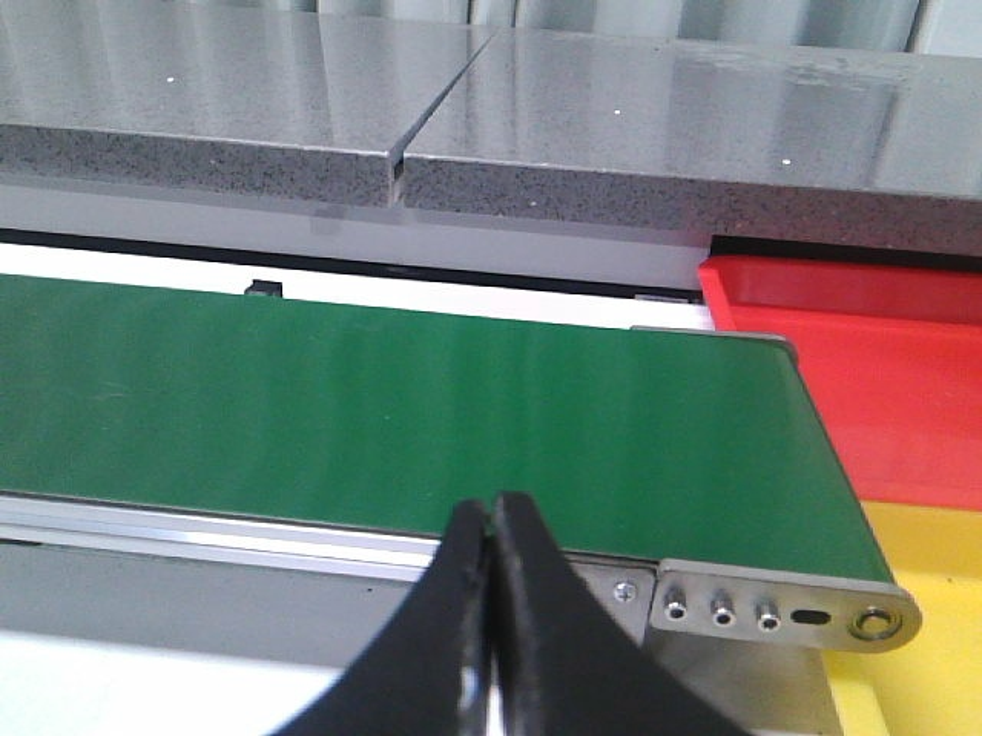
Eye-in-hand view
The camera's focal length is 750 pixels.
<question>Is the fingertip distance to the red tray at pixel (875, 367) shorter than 90 centimeters?</question>
<answer>yes</answer>
<question>How far should you strafe to line up with the yellow tray at pixel (936, 552)?</question>
<answer>18.9 centimeters to the right</answer>
<question>How far is the yellow tray at pixel (936, 552) in front of your fingers, counting only the direction they point?</question>
<answer>17.9 centimeters</answer>
